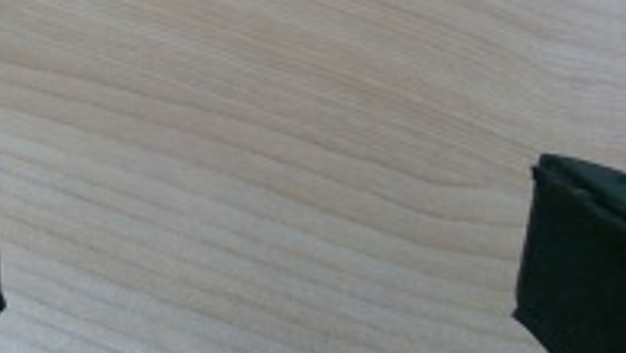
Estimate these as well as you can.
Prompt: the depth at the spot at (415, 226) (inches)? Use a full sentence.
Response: The z-distance from the camera to the spot at (415, 226) is 6.8 in.

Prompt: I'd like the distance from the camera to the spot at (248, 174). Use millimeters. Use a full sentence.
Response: The camera is separated from the spot at (248, 174) by 174 mm.

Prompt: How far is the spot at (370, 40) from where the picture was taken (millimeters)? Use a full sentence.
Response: The spot at (370, 40) lies at roughly 208 mm from the camera.

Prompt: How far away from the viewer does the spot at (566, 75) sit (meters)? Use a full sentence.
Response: Seen from the camera, the spot at (566, 75) lies at a depth of 0.212 m.

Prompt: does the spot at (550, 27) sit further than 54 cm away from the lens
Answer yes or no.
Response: No

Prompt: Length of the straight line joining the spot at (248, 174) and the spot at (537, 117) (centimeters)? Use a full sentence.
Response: The spot at (248, 174) and the spot at (537, 117) are 8.2 cm apart.

